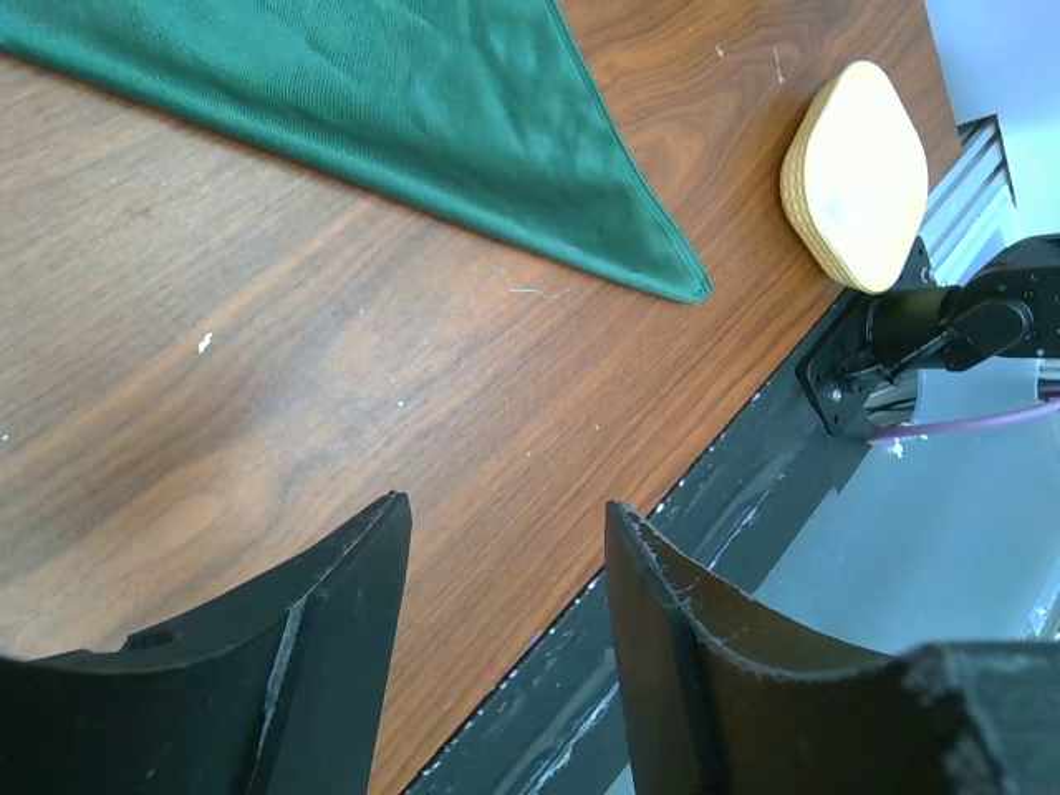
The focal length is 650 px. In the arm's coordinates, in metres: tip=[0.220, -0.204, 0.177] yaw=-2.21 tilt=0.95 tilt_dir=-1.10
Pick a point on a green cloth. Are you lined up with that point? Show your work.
Green cloth: at (461, 108)
Spot straight below the gripper: (322, 448)
Error right in the picture ≈ 0.067 m
Error up in the picture ≈ 0.165 m
Picture right, in the arm's axes = (cos(yaw), sin(yaw)) = (cos(-2.21), sin(-2.21)) = (-0.597, -0.803)
Picture up, in the arm's axes = (-sin(yaw), cos(yaw)) = (0.803, -0.597)
Move = error right × picture right + error up × picture up = 0.067 × (-0.597, -0.803) + 0.165 × (0.803, -0.597) = (0.092, -0.152) m
Goal = tip + move = (0.220, -0.204) + (0.092, -0.152) = (0.312, -0.356) m
Length of the move = √(0.092² + (-0.152)²) = 0.178 m
Lined up (within 0.02 m)? 0.178 ≥ 0.02, so no
